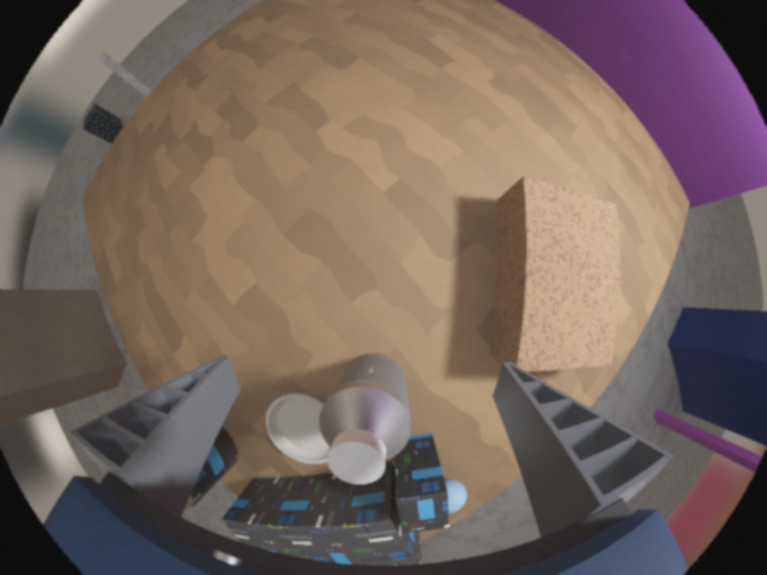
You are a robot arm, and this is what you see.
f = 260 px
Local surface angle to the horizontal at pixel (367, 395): 56°
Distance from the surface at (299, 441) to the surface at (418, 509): 0.152 m
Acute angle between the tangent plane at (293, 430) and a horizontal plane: 0°
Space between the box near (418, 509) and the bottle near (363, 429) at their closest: 0.037 m
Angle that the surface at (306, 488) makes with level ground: 90°
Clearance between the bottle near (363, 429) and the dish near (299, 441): 0.017 m
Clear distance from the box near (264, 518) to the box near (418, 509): 0.005 m
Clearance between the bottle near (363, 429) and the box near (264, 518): 0.068 m
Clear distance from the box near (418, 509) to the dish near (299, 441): 0.051 m
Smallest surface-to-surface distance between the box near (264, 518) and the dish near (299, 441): 0.026 m
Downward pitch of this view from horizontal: 88°
